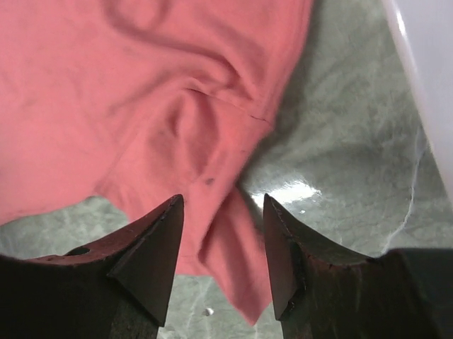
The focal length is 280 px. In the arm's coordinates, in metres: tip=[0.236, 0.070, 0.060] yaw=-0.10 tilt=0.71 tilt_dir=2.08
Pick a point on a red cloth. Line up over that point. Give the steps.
Red cloth: pixel (137, 102)
Spot straight below the gripper: (261, 172)
Gap right in the picture ≈ -0.107 m
Gap up in the picture ≈ 0.046 m
Picture right, in the arm's axes = (cos(yaw), sin(yaw)) = (cos(-0.10), sin(-0.10)) = (0.995, -0.100)
Picture up, in the arm's axes = (-sin(yaw), cos(yaw)) = (0.100, 0.995)
Move = gap right · picture right + gap up · picture up = -0.107 · (0.995, -0.100) + 0.046 · (0.100, 0.995) = (-0.102, 0.056) m
Target = tip + move = (0.236, 0.070) + (-0.102, 0.056) = (0.134, 0.126) m
Distance to move = √((-0.102)² + 0.056²) = 0.116 m
Lined up before moving (within 0.02 m)? 0.116 ≥ 0.02, so no
